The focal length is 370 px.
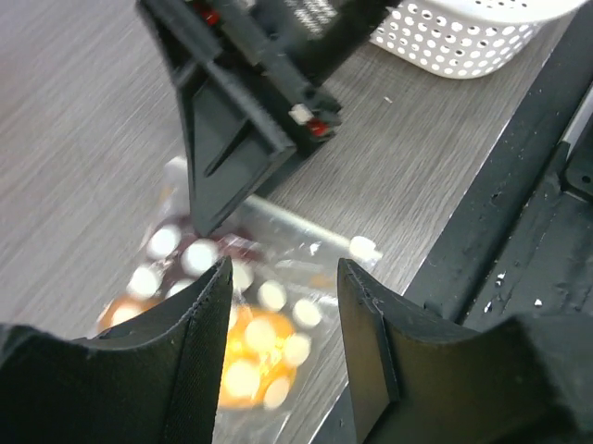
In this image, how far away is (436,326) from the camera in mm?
81

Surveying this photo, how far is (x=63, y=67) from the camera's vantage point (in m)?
0.358

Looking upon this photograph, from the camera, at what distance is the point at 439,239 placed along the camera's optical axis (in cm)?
27.4

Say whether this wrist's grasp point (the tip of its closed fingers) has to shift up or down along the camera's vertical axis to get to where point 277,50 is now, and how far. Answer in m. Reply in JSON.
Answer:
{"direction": "up", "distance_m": 0.101}

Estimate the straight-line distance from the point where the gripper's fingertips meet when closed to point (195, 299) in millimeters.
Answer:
55

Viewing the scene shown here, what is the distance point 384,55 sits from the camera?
1.104ft

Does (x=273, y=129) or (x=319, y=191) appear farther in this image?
(x=319, y=191)

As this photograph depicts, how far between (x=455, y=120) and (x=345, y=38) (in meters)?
0.167

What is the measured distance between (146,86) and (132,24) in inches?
3.46

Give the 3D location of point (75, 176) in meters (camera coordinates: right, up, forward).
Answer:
(-0.191, 0.041, 0.311)

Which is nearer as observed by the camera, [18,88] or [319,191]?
[319,191]

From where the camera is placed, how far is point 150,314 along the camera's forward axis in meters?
0.091

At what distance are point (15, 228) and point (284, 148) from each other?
265mm

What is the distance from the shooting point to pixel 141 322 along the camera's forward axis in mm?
84

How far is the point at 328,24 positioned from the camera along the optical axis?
0.174 meters

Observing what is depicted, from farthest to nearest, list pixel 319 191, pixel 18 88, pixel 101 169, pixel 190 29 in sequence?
pixel 18 88 > pixel 101 169 > pixel 319 191 > pixel 190 29

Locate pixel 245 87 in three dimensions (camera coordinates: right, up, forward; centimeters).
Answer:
(-2.5, 6.5, 17.3)

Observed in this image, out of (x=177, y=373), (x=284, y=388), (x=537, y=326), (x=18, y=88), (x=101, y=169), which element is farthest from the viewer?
(x=18, y=88)

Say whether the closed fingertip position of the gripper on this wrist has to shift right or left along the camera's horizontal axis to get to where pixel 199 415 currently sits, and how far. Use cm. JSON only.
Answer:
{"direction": "left", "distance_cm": 2.2}

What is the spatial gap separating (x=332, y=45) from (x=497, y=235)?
0.629 ft

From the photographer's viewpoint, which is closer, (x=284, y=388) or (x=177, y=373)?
(x=177, y=373)

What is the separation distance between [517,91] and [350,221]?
0.192 m

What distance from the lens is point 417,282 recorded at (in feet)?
0.864

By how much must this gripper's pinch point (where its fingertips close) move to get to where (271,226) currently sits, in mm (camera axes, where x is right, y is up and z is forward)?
(-16, 17, 133)

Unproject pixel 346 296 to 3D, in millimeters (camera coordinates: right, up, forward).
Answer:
(18, -28, 138)

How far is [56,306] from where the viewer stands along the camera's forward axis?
270 mm

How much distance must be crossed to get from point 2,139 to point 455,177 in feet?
1.318
